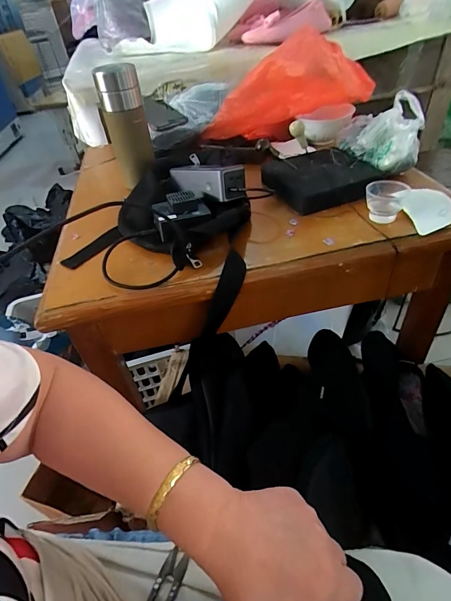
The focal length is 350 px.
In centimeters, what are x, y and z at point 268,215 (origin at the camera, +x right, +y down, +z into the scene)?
(6.8, -13.3, 55.4)

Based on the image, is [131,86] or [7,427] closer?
[7,427]

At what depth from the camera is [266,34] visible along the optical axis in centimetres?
87.7

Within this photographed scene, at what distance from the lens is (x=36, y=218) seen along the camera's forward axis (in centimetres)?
155.7

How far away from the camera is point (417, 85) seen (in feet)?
3.356

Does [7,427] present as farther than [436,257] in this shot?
No

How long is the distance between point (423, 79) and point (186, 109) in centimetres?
72.1

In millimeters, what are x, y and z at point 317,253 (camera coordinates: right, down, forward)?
(123, -62, 471)

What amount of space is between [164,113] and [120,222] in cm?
44.2

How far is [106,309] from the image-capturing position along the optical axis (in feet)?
1.450

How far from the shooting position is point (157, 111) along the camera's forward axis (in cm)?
84.1

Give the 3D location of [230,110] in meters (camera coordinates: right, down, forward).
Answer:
(0.011, -0.392, 0.731)

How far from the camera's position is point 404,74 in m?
0.988

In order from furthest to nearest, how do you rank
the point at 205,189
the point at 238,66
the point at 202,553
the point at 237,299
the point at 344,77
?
the point at 238,66 → the point at 344,77 → the point at 205,189 → the point at 237,299 → the point at 202,553

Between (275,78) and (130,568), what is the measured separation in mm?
773

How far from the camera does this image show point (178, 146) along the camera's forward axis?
0.754 metres

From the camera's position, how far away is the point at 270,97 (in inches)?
26.93

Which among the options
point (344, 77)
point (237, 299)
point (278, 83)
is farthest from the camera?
point (278, 83)

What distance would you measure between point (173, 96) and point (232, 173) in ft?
1.389

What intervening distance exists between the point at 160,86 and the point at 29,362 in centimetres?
77.2

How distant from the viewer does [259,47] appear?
2.980ft

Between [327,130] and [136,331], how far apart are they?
1.823 feet

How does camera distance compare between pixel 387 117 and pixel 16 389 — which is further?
pixel 387 117
